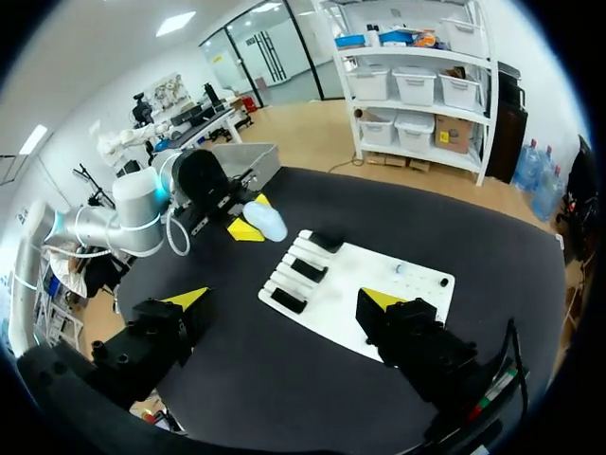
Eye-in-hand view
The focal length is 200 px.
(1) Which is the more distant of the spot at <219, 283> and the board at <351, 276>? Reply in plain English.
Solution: Measured from the camera, the farther of the spot at <219, 283> and the board at <351, 276> is the spot at <219, 283>.
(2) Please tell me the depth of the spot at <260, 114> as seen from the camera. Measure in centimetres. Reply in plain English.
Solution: The z-distance from the camera to the spot at <260, 114> is 375.0 cm.
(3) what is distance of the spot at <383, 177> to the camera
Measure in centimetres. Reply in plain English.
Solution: From the viewpoint of this photo, the spot at <383, 177> is 149.6 cm away.
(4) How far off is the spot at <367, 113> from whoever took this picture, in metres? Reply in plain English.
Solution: The spot at <367, 113> appears at a camera distance of 1.367 m.
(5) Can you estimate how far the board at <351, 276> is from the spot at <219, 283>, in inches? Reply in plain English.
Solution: The Euclidean distance from the spot at <219, 283> to the board at <351, 276> measures 10.2 in.
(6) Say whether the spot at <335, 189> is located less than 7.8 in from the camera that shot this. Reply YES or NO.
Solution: NO
